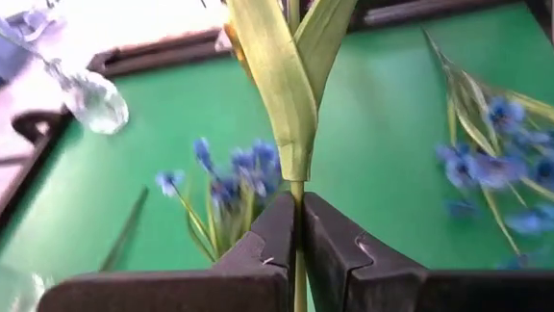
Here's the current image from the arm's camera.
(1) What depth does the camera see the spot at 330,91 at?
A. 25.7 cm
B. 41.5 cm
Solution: B. 41.5 cm
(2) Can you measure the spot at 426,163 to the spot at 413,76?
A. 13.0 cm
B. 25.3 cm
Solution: A. 13.0 cm
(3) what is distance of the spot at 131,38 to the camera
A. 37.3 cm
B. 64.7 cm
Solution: B. 64.7 cm
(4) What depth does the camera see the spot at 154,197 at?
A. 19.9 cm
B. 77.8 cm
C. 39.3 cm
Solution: C. 39.3 cm
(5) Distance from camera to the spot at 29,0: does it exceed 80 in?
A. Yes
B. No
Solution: A. Yes
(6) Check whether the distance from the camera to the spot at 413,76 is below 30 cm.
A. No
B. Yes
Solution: A. No
